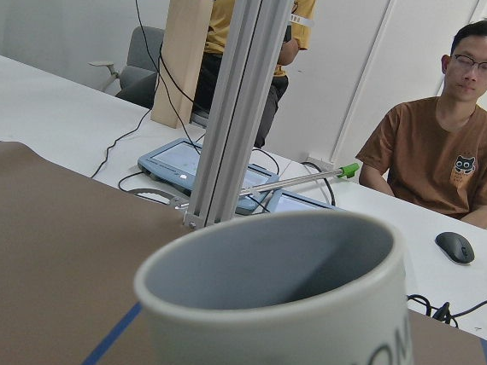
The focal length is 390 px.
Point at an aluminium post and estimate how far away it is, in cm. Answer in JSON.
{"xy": [239, 93], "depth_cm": 48.7}
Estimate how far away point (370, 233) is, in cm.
13.9
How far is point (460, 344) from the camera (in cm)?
50.0
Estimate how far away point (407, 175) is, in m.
1.468
